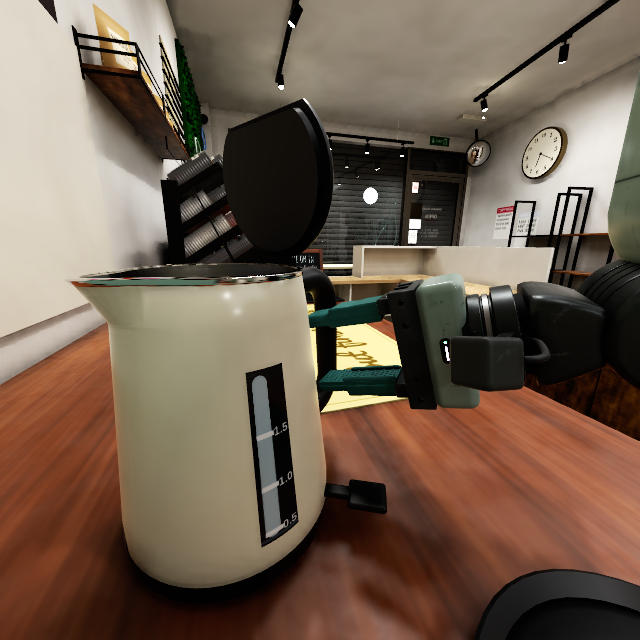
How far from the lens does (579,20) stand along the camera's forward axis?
2.045 metres

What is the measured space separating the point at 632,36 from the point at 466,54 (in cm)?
117.9

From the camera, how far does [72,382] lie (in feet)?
1.483

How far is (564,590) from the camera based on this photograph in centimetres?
16.8

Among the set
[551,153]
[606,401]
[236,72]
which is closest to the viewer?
[606,401]

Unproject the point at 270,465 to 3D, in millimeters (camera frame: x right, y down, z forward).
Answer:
(-29, 87, 171)

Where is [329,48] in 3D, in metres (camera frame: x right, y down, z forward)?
(0.078, -2.223, 2.354)

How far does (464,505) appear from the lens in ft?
0.798

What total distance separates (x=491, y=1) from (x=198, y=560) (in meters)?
3.064

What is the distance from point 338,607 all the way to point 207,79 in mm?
3817

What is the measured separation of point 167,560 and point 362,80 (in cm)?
366.1

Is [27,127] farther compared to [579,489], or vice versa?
[27,127]

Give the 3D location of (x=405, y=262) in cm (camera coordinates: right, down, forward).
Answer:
(78.4, -52.7, 263.6)

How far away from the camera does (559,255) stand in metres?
3.161

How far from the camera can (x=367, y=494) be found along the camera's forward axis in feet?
0.733

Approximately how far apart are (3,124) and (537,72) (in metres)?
3.887

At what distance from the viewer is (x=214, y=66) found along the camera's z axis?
2604 mm

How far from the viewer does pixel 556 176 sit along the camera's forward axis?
3166 mm

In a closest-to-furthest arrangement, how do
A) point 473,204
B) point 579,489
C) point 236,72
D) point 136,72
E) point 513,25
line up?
point 579,489 → point 136,72 → point 513,25 → point 236,72 → point 473,204

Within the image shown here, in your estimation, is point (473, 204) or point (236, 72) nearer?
point (236, 72)

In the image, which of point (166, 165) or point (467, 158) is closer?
point (166, 165)

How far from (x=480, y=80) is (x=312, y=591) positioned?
12.943 feet

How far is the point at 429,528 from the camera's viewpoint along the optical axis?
223 mm
